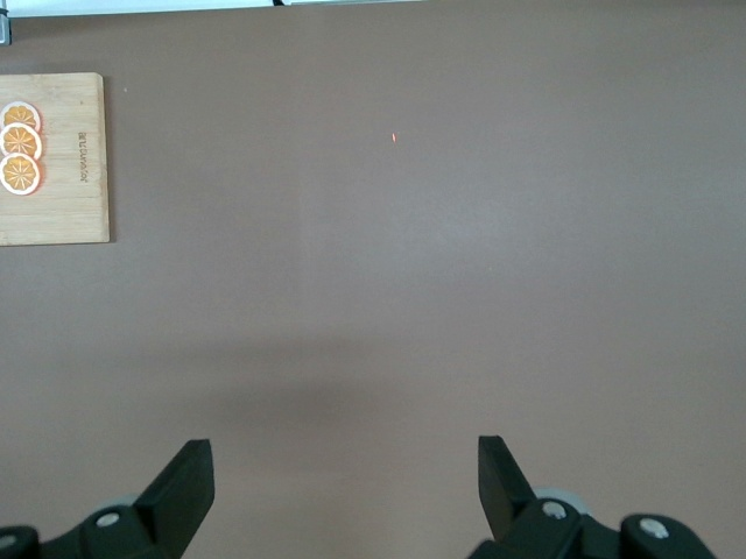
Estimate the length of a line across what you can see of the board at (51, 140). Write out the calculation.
Real size ≈ 23.6 cm
Endpoints: (50, 75), (55, 244)
Size in the image = √((55 - 50)² + (244 - 75)²) = 169 px
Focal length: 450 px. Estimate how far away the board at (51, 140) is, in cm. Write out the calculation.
Depth = focal length · real size / size in the image = 450 · 23.6 / 169 = 62.8 cm
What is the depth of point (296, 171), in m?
0.637
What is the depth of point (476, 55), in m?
0.626
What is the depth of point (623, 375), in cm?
63.1
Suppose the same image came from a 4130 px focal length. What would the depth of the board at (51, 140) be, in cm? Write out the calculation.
Depth = focal length · real size / size in the image = 4130 · 23.6 / 169 = 576.7 cm
